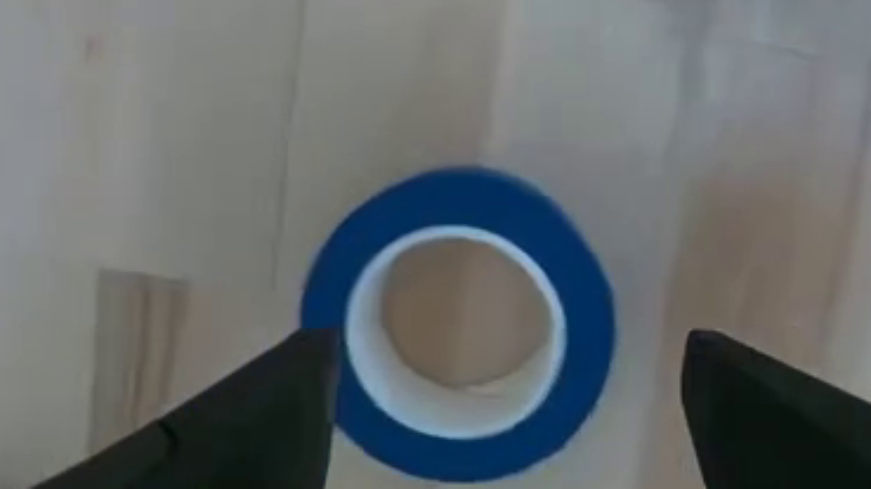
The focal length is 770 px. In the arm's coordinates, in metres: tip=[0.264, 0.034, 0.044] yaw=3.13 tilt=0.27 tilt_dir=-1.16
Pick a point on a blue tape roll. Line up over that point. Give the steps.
Blue tape roll: pixel (459, 324)
Where the gripper would land: (520, 281)
Offset right in the picture ≈ -0.014 m
Offset up in the picture ≈ -0.010 m
Picture right, in the arm's axes = (cos(yaw), sin(yaw)) = (cos(3.13), sin(3.13)) = (-1.000, 0.012)
Picture up, in the arm's axes = (-sin(yaw), cos(yaw)) = (-0.012, -1.000)
Move = offset right × picture right + offset up × picture up = -0.014 × (-1.000, 0.012) + (-0.010) × (-0.012, -1.000) = (0.014, 0.010) m
Target = tip + move = (0.264, 0.034) + (0.014, 0.010) = (0.278, 0.044) m
Distance to move = √(0.014² + 0.010²) = 0.017 m
Already lined up (within 0.02 m)? 0.017 < 0.02, so yes
